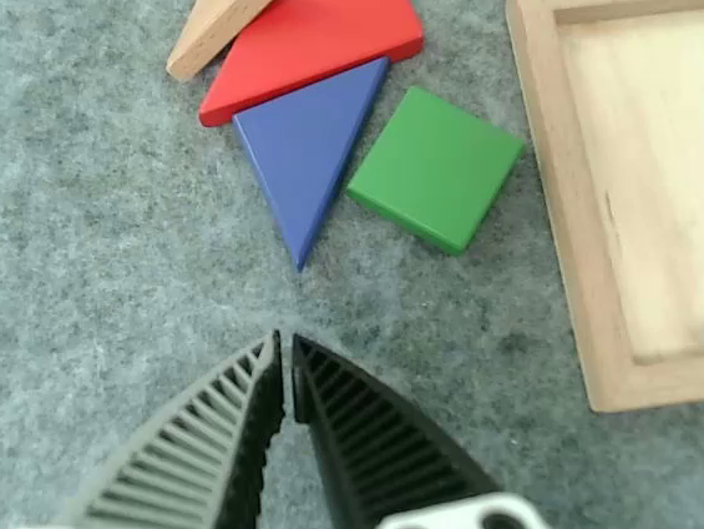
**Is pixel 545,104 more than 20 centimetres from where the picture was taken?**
No.

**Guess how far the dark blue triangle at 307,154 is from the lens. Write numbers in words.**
Fifteen centimetres.

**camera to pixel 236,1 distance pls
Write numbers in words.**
Fifteen centimetres.

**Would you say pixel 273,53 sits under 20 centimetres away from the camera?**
Yes.

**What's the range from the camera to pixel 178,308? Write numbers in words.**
Fifteen centimetres.

